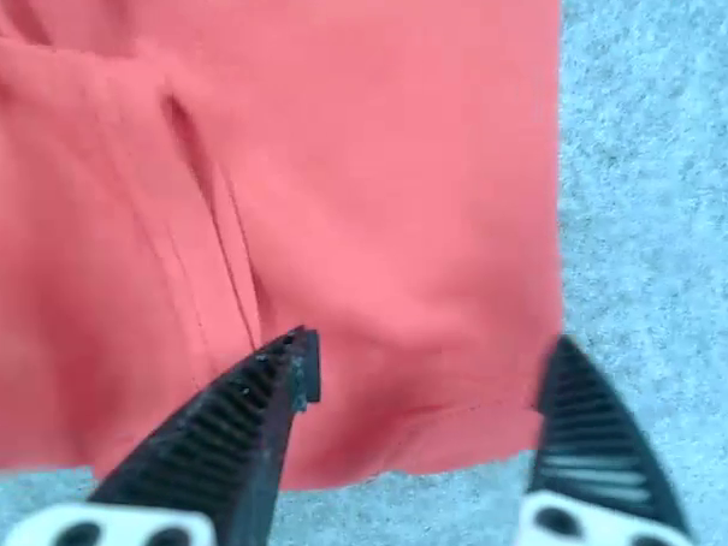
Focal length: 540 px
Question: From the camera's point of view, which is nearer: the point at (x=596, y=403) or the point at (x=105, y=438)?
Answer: point at (x=596, y=403)

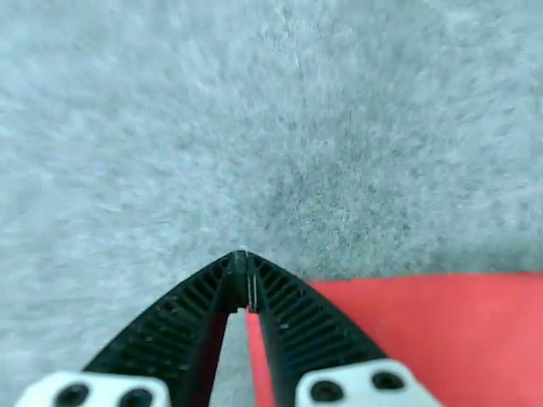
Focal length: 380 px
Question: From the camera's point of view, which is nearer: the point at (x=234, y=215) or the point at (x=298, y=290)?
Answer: point at (x=298, y=290)

